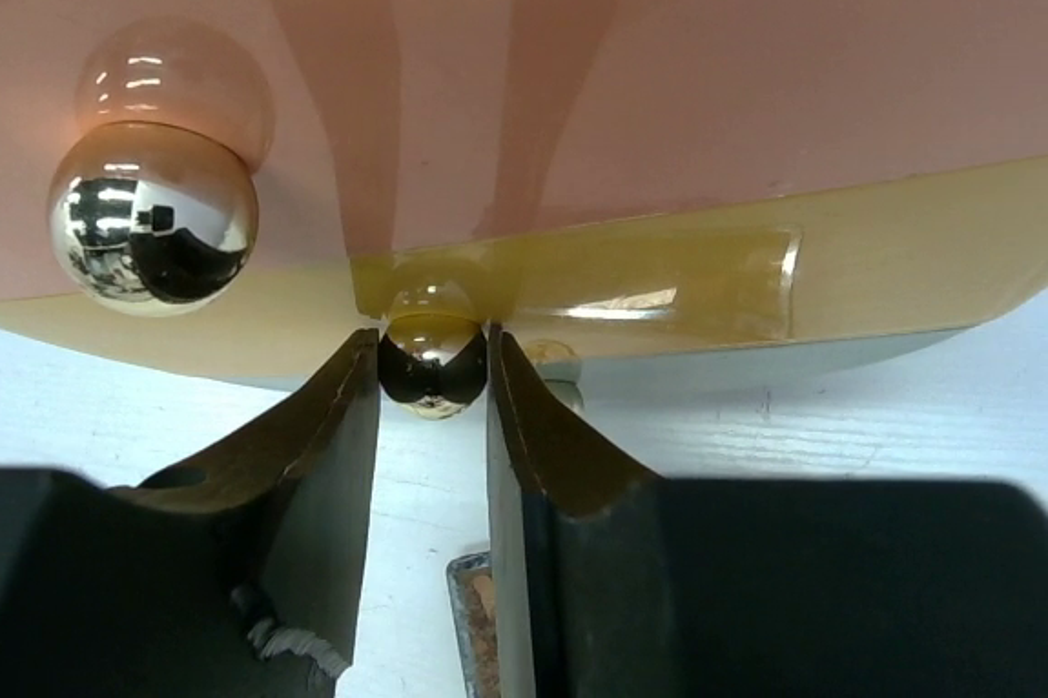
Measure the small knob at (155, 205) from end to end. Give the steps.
Actual size ≈ 2.3 cm
Endpoints: (120, 311), (181, 129)
Apparent size = √((181 - 120)² + (311 - 129)²) = 192 px
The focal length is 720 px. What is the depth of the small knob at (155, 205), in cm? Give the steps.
Distance from the camera = focal length · actual size / apparent size = 720 · 2.3 / 192 = 8.6 cm
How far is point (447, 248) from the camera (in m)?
0.120
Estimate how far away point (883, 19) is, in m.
0.071
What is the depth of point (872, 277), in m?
0.123
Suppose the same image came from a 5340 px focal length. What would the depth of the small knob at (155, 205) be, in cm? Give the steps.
Distance from the camera = focal length · actual size / apparent size = 5340 · 2.3 / 192 = 64.0 cm
